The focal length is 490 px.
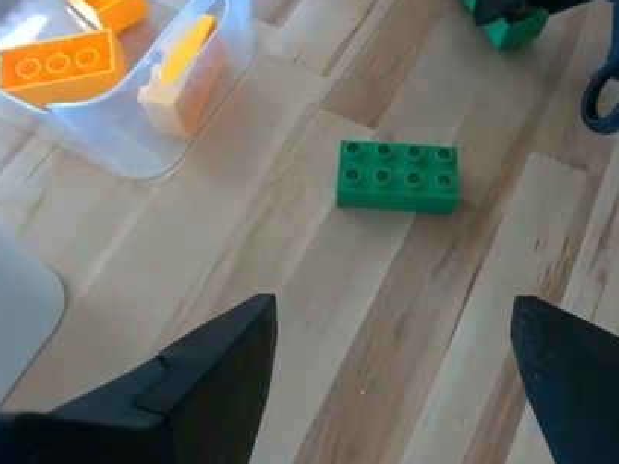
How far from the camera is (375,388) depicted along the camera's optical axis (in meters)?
0.24

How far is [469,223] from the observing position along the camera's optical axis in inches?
10.47

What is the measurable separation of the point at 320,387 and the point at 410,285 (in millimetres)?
69

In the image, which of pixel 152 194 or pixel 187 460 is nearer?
pixel 187 460

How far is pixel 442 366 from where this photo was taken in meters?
0.24

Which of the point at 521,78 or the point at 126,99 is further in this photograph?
the point at 521,78

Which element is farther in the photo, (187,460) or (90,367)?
(90,367)

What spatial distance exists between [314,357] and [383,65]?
187mm

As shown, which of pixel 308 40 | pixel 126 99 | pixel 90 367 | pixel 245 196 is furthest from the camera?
pixel 308 40

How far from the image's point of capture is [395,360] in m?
0.24

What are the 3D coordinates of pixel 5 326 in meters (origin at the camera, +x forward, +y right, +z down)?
(0.221, -0.129, 0.040)

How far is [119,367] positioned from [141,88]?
135mm

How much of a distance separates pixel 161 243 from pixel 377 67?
17.0 cm

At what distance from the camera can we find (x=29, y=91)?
0.962 feet

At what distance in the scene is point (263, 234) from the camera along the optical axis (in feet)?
0.90

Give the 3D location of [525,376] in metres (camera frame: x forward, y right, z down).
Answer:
(0.096, 0.044, 0.030)

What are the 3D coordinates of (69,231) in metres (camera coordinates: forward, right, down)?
(0.283, -0.131, 0.000)

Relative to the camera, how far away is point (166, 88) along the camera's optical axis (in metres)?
0.24

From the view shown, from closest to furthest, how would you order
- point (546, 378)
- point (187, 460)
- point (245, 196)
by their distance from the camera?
point (187, 460)
point (546, 378)
point (245, 196)

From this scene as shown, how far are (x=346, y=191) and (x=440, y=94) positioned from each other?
0.325 ft

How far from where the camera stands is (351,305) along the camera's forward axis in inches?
10.01

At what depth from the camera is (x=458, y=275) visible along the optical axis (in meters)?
0.26

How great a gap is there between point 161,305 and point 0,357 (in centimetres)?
7.1
